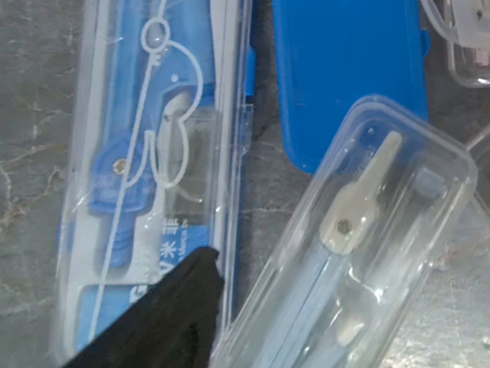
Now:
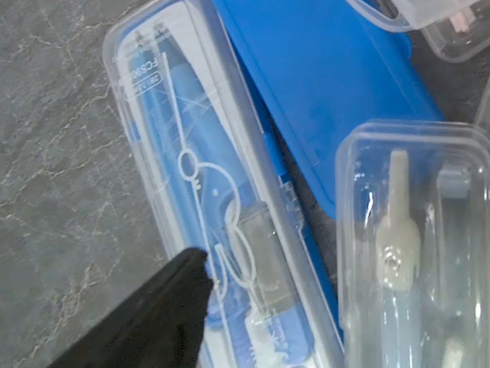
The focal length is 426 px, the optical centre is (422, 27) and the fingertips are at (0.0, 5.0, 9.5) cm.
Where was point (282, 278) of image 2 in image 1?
[207, 194]
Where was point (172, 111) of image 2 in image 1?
out of view
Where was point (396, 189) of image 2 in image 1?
[378, 165]
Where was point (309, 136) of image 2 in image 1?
[306, 77]
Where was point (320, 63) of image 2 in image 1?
[351, 20]
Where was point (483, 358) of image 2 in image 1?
[384, 335]
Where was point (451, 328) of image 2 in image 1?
[357, 301]
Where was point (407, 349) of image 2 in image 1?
[316, 305]
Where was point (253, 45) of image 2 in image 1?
out of view
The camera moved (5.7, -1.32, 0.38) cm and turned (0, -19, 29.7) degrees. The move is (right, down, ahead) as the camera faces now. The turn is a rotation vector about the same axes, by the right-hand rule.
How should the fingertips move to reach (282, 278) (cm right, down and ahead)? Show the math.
In image 1: (207, 194)
Lens distortion: small
Corrected for the turn = (207, 194) rotated by (0, 19, -29.7) degrees = (458, 227)
Shift in x = 458 - 282 = 176 px
Pixels from centre = 458 - 422 = 36 px
Depth = (focal length * move right - pixels from centre * move ahead) / shift = (426 * 5.7 - 36 * 0.38) / 176 = (2428.2 - 13.68) / 176 = 2414.52 / 176 = 13.7 cm
Right of the camera ~ -4.6 cm
Down from the camera ~ 7.5 cm
Offset = (right, down, depth) - fingertips = (-4.6, 7.5, 13.7) - (0.0, 5.0, 9.5) = (-4.6, 2.5, 4.2) cm
Between the fingers? no
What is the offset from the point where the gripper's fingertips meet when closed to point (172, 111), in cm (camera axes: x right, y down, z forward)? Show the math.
In image 1: out of view, so can't triangulate
Estimated depth ~ 15.7 cm
Right of the camera ~ -9.3 cm
Down from the camera ~ 2.9 cm
Offset = (right, down, depth) - fingertips = (-9.3, 2.9, 15.7) - (0.0, 5.0, 9.5) = (-9.3, -2.1, 6.2) cm
Between the fingers? no
